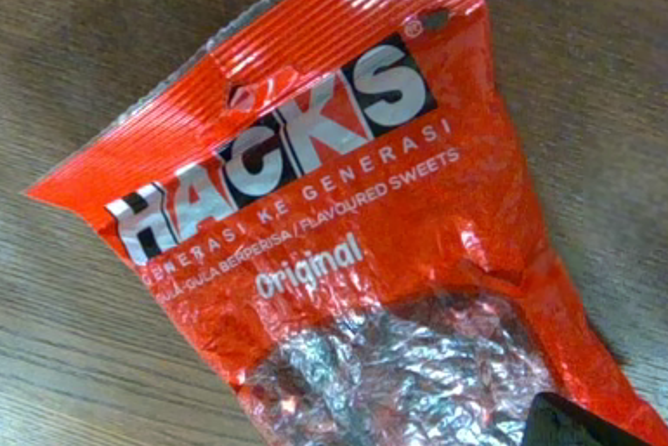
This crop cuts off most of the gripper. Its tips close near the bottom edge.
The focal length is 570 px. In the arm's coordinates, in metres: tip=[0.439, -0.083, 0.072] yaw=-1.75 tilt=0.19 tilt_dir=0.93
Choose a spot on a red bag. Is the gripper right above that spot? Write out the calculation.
Red bag: pixel (306, 193)
Spot straight below the gripper: (281, 291)
Error right in the picture ≈ 0.004 m
Error up in the picture ≈ 0.026 m
Picture right, in the arm's axes = (cos(yaw), sin(yaw)) = (cos(-1.75), sin(-1.75)) = (-0.178, -0.984)
Picture up, in the arm's axes = (-sin(yaw), cos(yaw)) = (0.984, -0.178)
Move = error right × picture right + error up × picture up = 0.004 × (-0.178, -0.984) + 0.026 × (0.984, -0.178) = (0.025, -0.009) m
New position = tip + move = (0.439, -0.083) + (0.025, -0.009) = (0.464, -0.092) m
Distance to move = √(0.025² + (-0.009)²) = 0.027 m
Lined up (within 0.02 m)? 0.027 ≥ 0.02, so no
